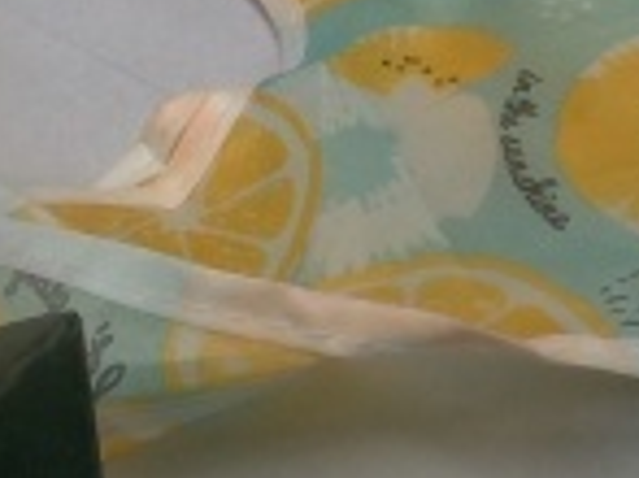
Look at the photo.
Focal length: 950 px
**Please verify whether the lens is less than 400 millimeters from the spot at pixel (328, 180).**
yep

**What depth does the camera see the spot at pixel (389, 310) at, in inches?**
approx. 4.4 inches

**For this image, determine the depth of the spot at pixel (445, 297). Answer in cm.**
approx. 12.8 centimeters

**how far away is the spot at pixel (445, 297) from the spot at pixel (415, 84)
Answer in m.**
approx. 0.046 meters

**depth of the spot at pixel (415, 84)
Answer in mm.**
approx. 159 millimeters

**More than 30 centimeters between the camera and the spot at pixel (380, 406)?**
nope

